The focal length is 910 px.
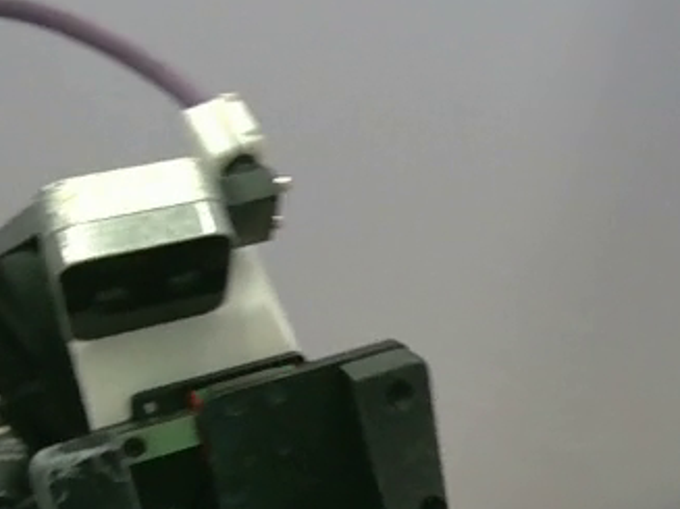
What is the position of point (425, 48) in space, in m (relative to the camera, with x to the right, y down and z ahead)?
(0.060, -0.142, 0.644)

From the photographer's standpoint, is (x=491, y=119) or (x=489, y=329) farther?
(x=489, y=329)

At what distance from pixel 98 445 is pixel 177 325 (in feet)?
0.13

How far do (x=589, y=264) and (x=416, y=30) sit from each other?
0.23m

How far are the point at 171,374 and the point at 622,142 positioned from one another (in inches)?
20.87

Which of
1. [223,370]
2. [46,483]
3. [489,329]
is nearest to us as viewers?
[46,483]

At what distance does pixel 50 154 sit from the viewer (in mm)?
617

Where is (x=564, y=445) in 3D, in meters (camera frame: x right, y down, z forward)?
(0.196, 0.167, 0.771)

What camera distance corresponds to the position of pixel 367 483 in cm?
23.9

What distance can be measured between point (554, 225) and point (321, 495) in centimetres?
49.6

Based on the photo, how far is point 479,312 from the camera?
0.72m

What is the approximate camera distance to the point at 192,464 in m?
0.24

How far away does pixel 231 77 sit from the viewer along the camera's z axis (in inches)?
24.75

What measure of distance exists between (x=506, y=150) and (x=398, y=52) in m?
0.11

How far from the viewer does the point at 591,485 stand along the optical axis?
0.79m

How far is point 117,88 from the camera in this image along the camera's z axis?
0.61 meters

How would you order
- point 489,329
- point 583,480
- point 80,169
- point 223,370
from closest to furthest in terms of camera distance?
1. point 223,370
2. point 80,169
3. point 489,329
4. point 583,480

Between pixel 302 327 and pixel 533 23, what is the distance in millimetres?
278

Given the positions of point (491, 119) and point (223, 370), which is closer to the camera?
point (223, 370)

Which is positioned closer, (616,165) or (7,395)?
(7,395)

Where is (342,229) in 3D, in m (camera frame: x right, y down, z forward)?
(0.002, -0.017, 0.677)

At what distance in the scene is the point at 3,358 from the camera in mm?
301

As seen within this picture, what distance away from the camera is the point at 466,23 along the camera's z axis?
2.108 ft
